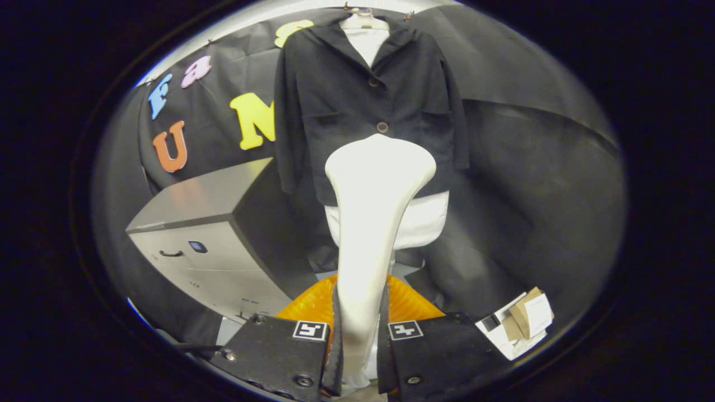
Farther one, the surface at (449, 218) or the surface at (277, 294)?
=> The surface at (449, 218).
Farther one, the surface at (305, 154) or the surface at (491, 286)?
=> The surface at (491, 286).
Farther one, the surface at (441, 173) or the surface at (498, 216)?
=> The surface at (498, 216).
